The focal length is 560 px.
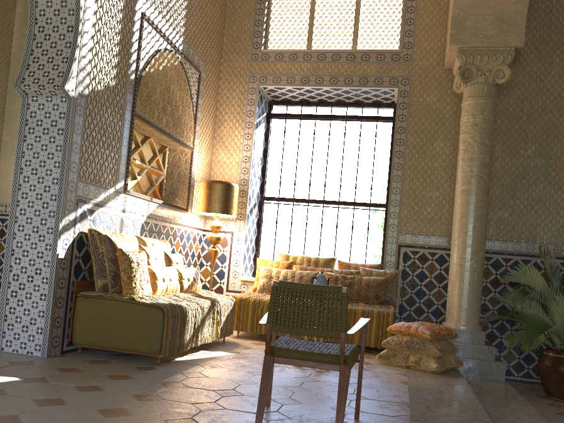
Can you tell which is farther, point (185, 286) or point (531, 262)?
point (531, 262)

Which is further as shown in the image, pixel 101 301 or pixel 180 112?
pixel 180 112

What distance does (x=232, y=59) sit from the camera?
11.8 metres

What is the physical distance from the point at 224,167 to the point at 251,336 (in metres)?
3.55

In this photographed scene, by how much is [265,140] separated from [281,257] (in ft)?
9.64

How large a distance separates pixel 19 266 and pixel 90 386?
2.12 meters

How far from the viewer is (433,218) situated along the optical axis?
1055 cm

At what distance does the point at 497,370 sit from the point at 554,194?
11.4 feet

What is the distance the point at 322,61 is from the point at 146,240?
17.6ft

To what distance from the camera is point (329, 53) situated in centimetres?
1134

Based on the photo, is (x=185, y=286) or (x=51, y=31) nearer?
(x=51, y=31)

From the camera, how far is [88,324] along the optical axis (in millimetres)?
6735

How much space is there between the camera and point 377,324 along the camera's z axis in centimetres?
922

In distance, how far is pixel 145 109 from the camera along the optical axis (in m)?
8.55

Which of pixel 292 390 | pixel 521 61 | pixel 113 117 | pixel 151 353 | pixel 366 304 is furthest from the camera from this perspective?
pixel 521 61

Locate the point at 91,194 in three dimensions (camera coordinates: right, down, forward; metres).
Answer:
(-2.48, -0.22, 7.22)

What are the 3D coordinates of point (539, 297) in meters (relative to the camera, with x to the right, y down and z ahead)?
(3.95, 1.32, 8.48)

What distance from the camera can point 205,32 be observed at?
1083 centimetres

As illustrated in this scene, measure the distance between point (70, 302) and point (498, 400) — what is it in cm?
570

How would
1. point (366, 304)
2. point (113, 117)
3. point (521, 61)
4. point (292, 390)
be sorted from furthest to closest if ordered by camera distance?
point (521, 61) > point (366, 304) > point (113, 117) > point (292, 390)

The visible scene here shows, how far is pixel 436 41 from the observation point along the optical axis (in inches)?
430

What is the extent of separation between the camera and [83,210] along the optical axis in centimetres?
708

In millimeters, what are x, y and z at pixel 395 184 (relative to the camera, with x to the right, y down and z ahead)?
(2184, -508, 10761)
